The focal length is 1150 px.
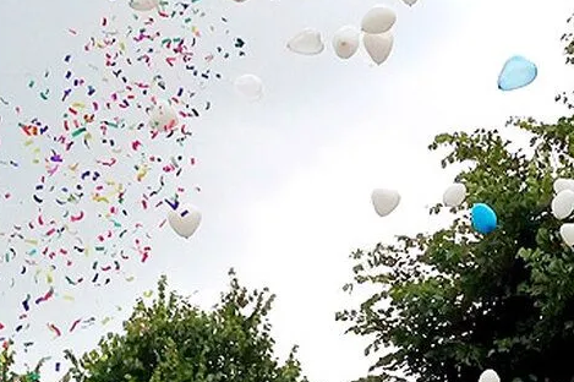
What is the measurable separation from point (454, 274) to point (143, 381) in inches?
88.8

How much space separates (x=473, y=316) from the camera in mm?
7397

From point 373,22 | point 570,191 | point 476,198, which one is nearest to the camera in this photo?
point 373,22

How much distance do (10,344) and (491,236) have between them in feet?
14.3

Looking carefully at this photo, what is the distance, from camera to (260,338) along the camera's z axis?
331 inches

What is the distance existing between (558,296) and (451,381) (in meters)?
1.15

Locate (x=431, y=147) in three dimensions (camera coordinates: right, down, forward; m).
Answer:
(1.00, -0.30, 7.88)

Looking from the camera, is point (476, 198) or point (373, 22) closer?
point (373, 22)

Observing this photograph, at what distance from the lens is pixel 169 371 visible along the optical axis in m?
7.73

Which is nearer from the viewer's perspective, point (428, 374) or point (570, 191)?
point (570, 191)

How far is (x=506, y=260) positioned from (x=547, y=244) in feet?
1.53

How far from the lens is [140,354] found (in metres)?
8.17

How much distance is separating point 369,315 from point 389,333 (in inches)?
7.6

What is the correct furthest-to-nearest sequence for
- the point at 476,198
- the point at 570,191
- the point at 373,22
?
the point at 476,198, the point at 570,191, the point at 373,22

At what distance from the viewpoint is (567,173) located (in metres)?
7.18

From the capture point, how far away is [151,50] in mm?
4343

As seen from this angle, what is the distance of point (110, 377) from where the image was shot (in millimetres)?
8043

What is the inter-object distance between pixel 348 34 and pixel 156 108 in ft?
2.58

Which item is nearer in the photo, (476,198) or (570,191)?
(570,191)

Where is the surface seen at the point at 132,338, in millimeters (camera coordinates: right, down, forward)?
(-1095, 1048, 8222)

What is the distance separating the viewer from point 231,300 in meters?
8.80

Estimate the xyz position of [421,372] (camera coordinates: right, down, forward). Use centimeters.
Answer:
(88, 119, 751)

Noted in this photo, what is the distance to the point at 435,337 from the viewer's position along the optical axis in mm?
7389
